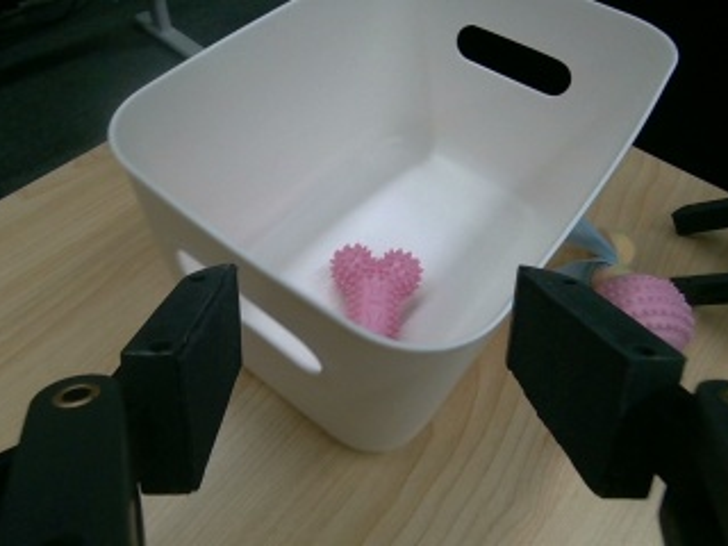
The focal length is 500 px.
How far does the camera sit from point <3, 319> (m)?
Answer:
The depth is 0.296 m.
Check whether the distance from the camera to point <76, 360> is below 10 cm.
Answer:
No.
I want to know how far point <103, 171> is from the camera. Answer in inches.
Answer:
About 14.8 in from the camera.
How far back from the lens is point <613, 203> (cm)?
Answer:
The depth is 41.2 cm.
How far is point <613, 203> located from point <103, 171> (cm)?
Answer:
40.9 cm or so.
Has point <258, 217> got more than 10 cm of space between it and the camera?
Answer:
Yes.
